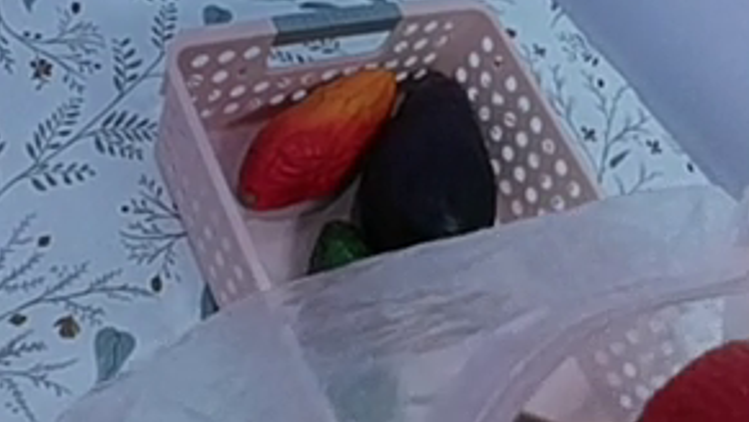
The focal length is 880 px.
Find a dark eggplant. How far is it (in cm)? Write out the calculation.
Pixel: (425, 173)
Endpoints: (361, 175), (484, 144)
Apparent span = √((484 − 361)² + (175 − 144)²) = 127 px
Actual span ≈ 7.2 cm
Distance from the camera = focal length × actual span ÷ apparent span = 880 × 7.2 ÷ 127 = 49.9 cm
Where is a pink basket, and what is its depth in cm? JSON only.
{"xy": [232, 70], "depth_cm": 44.7}
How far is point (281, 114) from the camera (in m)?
0.474
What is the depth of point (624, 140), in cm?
65.2
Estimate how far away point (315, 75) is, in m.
0.494
